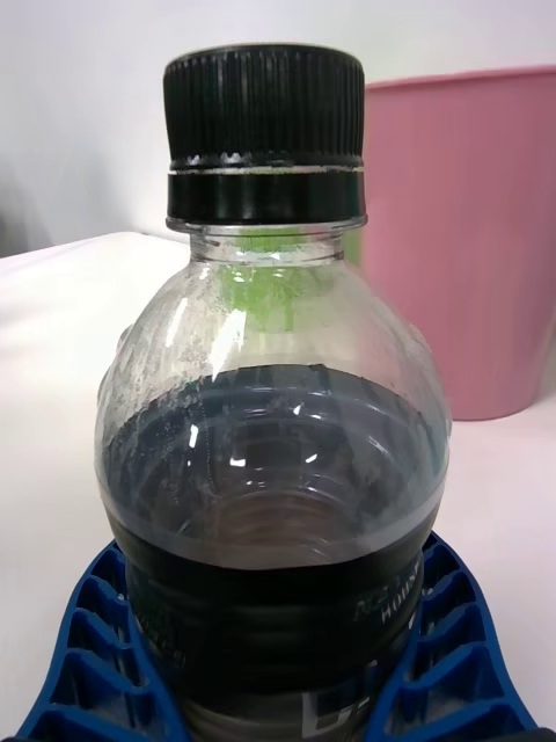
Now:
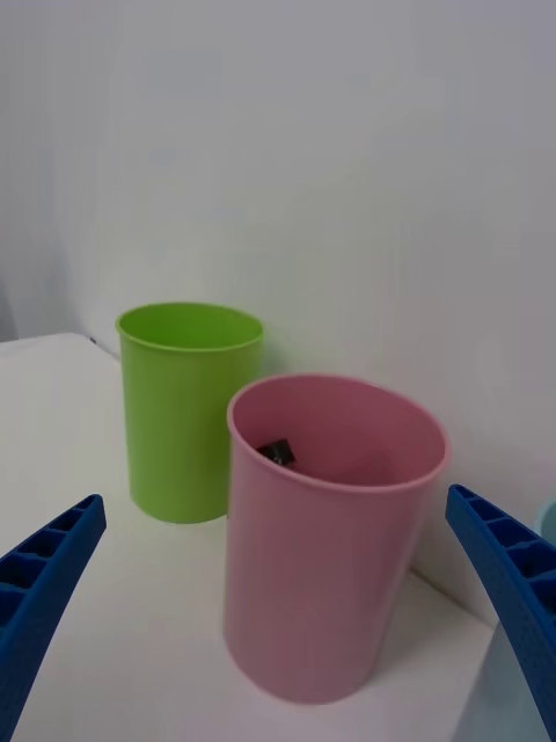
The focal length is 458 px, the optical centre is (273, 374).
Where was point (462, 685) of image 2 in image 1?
out of view
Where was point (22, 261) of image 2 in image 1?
[57, 185]
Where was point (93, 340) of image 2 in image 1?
[144, 237]
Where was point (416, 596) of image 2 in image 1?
out of view
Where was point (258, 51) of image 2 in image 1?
out of view
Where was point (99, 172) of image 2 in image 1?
[125, 33]
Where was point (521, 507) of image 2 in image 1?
out of view
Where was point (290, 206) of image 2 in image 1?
out of view
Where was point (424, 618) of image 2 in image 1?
out of view
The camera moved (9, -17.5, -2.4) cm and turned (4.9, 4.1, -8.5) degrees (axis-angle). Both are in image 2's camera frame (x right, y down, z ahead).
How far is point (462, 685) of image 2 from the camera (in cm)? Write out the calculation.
Same point in image 1: out of view, so can't triangulate
Estimated depth ≈ 38.1 cm
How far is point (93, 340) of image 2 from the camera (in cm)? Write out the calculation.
Same point in image 1: (144, 237)
Lens distortion: small
With the camera's turn undone = (144, 237) rotated by (-4.9, -4.1, 8.5) degrees = (130, 256)
Disparity in y = 256 - 340 = -84 px
Pixels from centre = 256 - 374 = -118 px
Depth = (focal length · move down - pixels from centre · move ahead) / disparity = (458 · (-17.5) - (-118) · (-2.4)) / (-84) = (-8015 - 283.2) / (-84) = -8298.2 / (-84) = 98.8 cm
